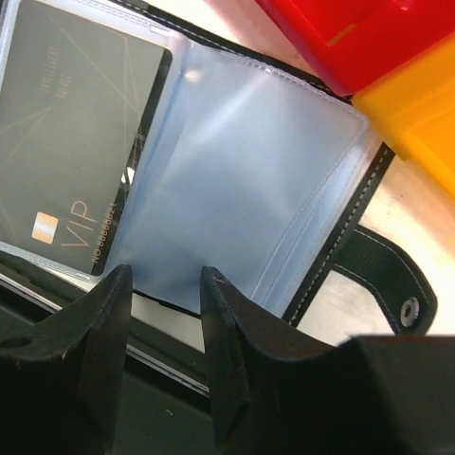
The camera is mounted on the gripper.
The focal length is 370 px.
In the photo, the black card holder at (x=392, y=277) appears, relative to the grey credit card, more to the right.
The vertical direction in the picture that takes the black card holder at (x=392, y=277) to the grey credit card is up.
